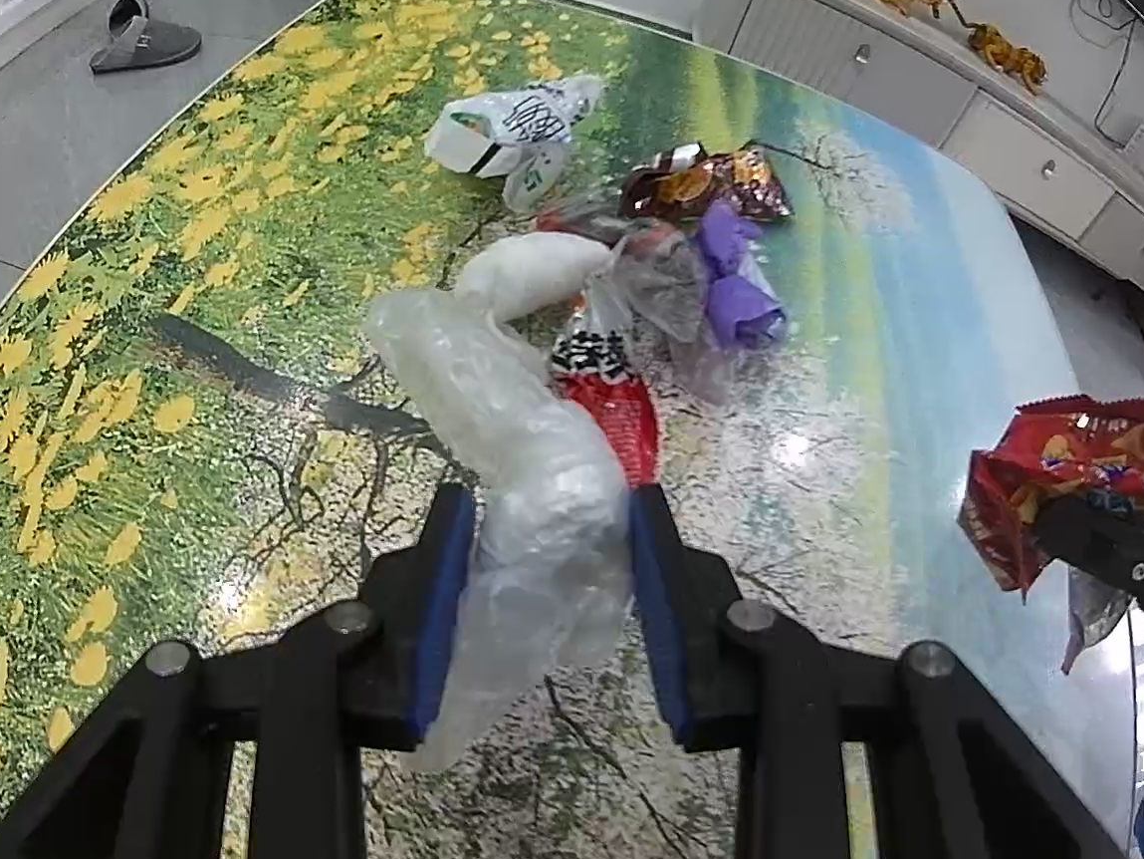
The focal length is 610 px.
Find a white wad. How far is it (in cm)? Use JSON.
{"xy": [531, 268], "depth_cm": 21.5}
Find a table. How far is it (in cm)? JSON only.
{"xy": [93, 228], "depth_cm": 22.1}
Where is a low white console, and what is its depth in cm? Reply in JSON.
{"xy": [959, 89], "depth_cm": 108.1}
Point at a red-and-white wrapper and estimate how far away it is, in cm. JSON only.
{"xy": [610, 388], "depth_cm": 21.1}
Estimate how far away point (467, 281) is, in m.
0.213
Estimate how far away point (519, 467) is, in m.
0.114
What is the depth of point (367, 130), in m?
0.294
